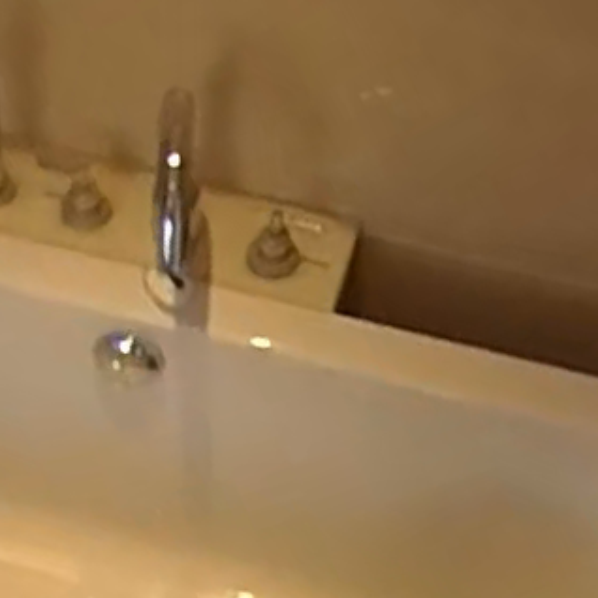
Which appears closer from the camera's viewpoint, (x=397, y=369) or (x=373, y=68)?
(x=397, y=369)

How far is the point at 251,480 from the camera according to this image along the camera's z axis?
1.301 metres

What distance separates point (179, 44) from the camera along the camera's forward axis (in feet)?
4.636

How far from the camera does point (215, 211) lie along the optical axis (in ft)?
4.153

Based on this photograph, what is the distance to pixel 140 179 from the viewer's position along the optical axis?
4.276 ft

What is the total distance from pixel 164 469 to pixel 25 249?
0.929 feet

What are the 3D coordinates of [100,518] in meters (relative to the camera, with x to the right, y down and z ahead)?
(-0.224, 0.247, 1.348)

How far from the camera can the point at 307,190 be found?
1466 millimetres

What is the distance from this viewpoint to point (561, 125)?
1.387 metres

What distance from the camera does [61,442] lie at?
1.316 m

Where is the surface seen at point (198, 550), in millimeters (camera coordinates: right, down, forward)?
(-113, 283, 1352)

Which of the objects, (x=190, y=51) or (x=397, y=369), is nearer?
(x=397, y=369)

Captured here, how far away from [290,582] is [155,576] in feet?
0.514

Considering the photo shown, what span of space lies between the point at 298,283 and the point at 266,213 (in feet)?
0.255

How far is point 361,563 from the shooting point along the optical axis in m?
1.322

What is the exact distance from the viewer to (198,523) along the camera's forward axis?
133.9cm

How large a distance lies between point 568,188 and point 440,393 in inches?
13.92

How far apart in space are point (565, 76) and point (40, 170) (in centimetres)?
55.5

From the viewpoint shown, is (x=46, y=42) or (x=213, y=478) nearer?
(x=213, y=478)

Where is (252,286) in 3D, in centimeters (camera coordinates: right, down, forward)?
(-4.8, -1.2, 125.4)

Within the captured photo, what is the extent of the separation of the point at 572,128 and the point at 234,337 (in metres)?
0.458
